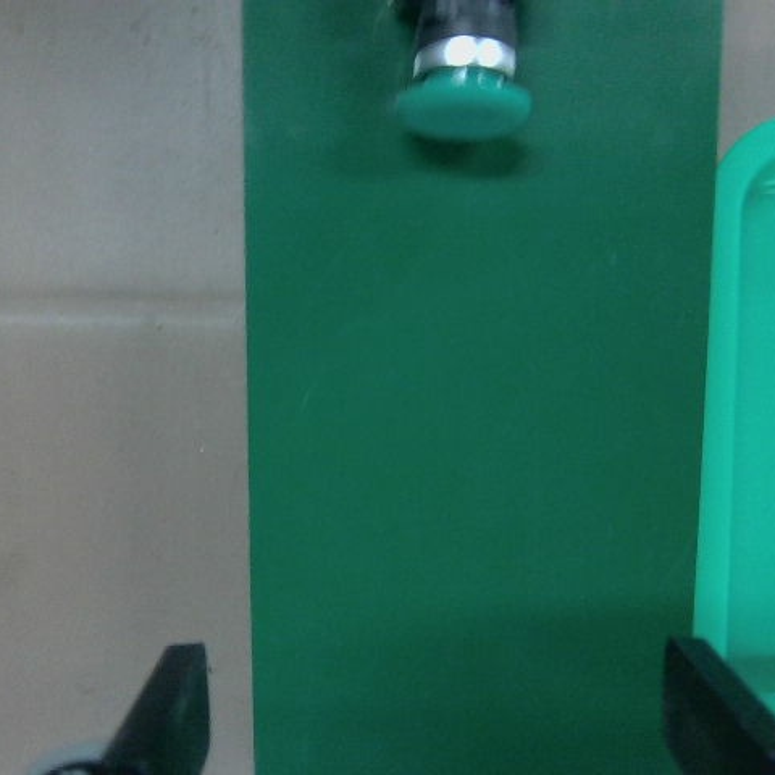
**Question:** How would you describe where the green-capped button at (460, 104) is, relative to the fingers, on all three gripper axes?
1. right 1.2 centimetres, then up 13.5 centimetres, then forward 6.9 centimetres 2. right 1.2 centimetres, then down 13.5 centimetres, then forward 6.9 centimetres
**Answer:** 1

